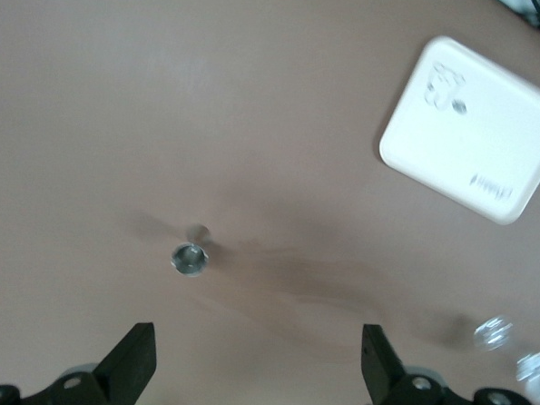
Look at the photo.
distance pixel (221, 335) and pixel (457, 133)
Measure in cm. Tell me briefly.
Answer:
A string stretched from pixel (221, 335) to pixel (457, 133) would measure 55.3 cm.
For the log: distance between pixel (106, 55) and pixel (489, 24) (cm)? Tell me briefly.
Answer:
Taking depth into account, pixel (106, 55) and pixel (489, 24) are 60.9 cm apart.
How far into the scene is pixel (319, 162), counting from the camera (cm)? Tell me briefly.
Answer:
The estimated depth of pixel (319, 162) from the camera is 59.2 cm.
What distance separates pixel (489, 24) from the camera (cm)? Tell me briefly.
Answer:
The range from the camera to pixel (489, 24) is 56.9 cm.
